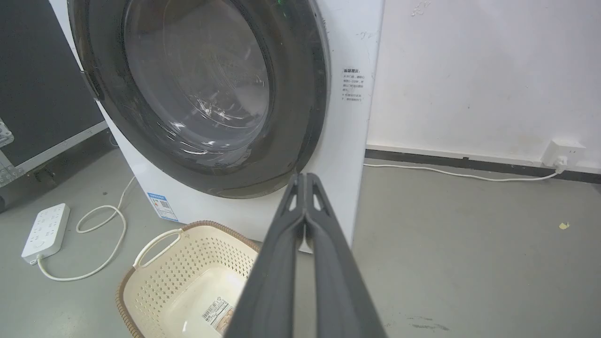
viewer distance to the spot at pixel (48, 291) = 22.9 inches
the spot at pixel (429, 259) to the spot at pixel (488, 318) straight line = 6.6 inches
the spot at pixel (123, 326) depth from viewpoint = 20.1 inches
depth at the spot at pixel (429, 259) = 24.1 inches
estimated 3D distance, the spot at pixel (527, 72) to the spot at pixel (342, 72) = 29.8 inches
